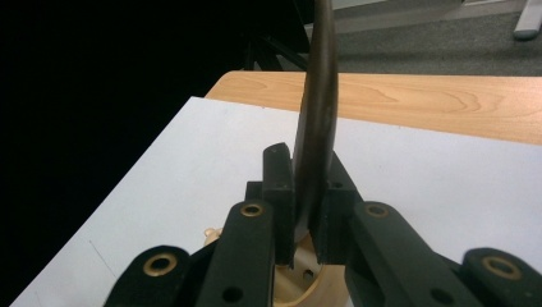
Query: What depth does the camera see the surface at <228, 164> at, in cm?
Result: 37.8 cm.
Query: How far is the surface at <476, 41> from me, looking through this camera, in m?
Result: 1.155 m.
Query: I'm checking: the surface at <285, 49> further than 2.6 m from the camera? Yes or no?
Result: No.
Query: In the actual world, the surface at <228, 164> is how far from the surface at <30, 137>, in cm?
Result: 78.7 cm.
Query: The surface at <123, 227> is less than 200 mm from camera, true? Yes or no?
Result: No.
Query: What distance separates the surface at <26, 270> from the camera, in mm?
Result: 857 mm.
